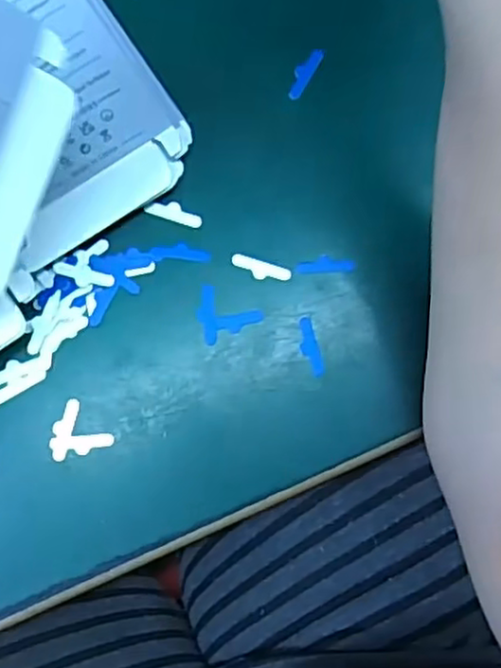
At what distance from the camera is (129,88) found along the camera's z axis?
0.996ft

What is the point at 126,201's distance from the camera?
29.9cm

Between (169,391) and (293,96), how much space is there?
146 mm

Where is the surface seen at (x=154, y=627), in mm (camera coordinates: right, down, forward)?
(-64, 197, 449)

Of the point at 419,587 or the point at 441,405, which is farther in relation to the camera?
the point at 419,587

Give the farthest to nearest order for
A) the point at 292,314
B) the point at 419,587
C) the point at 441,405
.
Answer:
1. the point at 419,587
2. the point at 292,314
3. the point at 441,405

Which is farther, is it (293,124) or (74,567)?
(293,124)

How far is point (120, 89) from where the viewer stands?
0.302 meters

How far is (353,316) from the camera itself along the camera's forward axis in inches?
12.22

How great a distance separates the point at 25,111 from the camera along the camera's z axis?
0.731 ft

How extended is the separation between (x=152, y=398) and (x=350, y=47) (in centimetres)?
18.4

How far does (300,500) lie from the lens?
42.0cm

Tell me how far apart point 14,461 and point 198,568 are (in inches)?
8.16

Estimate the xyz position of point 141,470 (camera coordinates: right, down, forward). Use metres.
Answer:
(-0.047, 0.059, 0.292)

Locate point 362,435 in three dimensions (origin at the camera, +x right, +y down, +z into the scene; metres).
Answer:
(0.049, 0.045, 0.303)

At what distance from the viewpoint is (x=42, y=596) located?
280 millimetres

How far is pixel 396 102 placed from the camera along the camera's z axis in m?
0.323

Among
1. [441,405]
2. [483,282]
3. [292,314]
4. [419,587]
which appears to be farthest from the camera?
[419,587]

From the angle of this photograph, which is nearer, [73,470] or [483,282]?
[483,282]

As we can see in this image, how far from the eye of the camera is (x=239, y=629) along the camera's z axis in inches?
16.71

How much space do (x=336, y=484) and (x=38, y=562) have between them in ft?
0.644

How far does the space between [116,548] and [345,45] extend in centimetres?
24.6

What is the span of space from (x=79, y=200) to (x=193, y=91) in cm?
7.5
